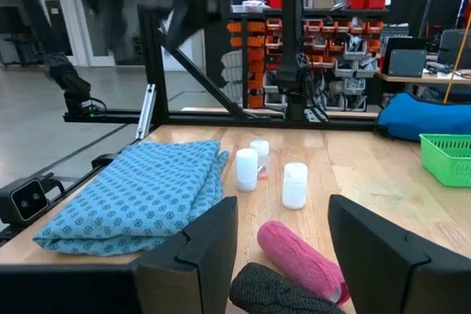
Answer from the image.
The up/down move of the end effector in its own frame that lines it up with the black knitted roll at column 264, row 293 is 0.136m down.
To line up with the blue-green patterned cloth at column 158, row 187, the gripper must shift left.
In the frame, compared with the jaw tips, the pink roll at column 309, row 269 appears lower.
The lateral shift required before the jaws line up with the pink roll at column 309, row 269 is 0.037m to the right.
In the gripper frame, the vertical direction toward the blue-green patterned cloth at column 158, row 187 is down.
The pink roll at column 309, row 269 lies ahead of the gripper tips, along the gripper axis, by 0.105m.
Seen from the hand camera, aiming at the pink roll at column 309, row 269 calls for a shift down.
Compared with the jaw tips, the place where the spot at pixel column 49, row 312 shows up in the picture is lower.
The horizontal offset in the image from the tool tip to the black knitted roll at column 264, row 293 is 0.003m to the left.
